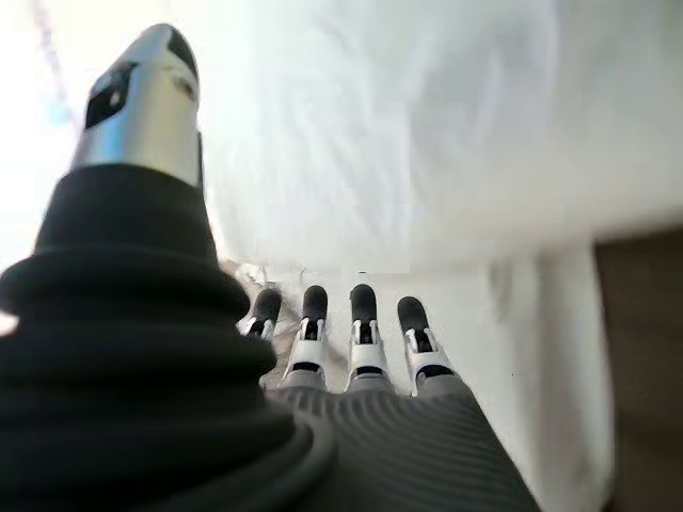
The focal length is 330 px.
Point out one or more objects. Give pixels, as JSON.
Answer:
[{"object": "white cloth", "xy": [428, 138]}]

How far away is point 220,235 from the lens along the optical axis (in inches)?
41.96
